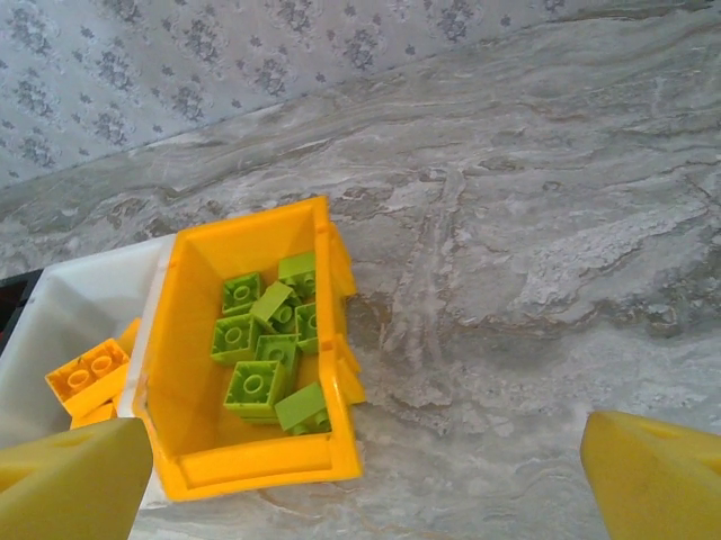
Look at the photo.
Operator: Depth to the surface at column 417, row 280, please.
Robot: Maybe 34.7 cm.
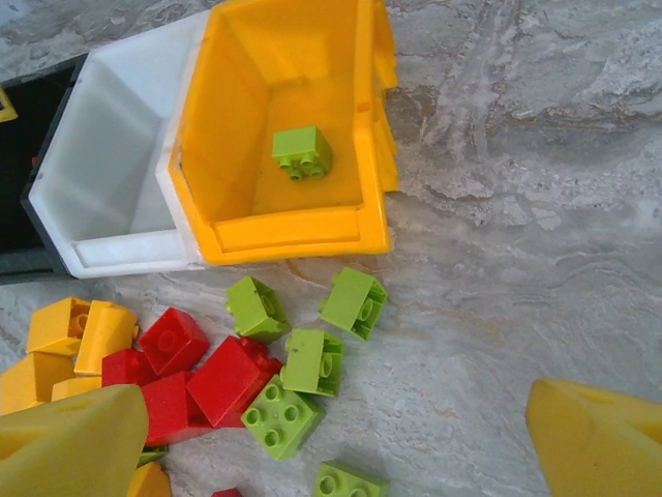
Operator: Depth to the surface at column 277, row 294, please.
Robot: Maybe 26.7 cm.
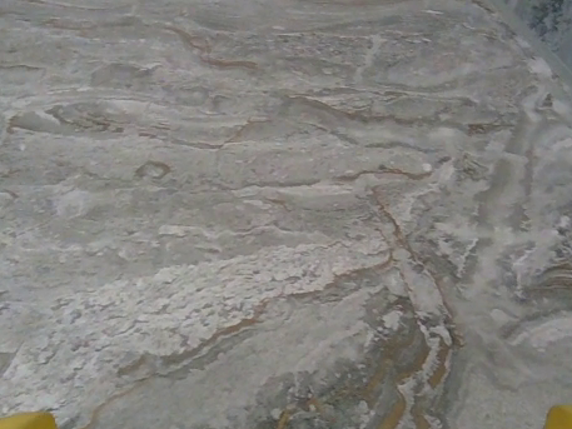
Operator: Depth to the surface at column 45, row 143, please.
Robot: Maybe 22.7 cm.
